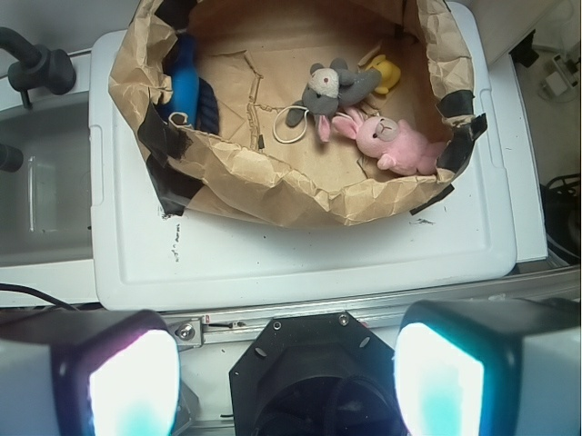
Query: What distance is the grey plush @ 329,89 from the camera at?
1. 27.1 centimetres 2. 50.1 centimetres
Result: 1
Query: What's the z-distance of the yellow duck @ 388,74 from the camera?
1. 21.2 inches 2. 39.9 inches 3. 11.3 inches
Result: 3
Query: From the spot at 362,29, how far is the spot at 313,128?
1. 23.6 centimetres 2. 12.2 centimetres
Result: 2
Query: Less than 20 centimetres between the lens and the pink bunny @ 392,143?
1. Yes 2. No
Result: 2
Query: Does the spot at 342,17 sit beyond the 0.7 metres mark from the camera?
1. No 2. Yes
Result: 1
